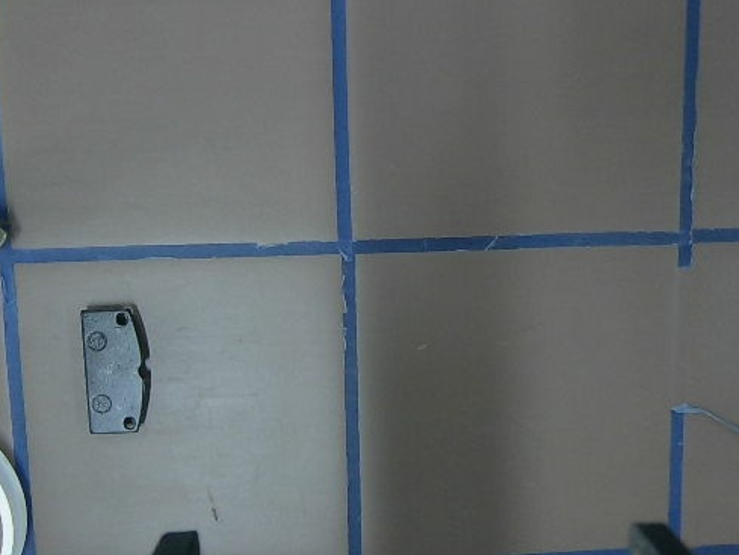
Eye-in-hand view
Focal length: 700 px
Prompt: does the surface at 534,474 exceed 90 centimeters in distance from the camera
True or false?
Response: False.

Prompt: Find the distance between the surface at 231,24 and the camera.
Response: 47.6 centimeters.

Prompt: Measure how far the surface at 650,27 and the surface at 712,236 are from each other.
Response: 15.3 centimeters.

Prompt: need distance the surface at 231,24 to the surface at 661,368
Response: 39.1 centimeters.

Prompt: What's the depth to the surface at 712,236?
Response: 50.6 centimeters.

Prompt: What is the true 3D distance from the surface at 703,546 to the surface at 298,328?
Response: 35.0 centimeters.

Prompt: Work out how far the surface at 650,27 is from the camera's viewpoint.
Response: 48.8 centimeters.

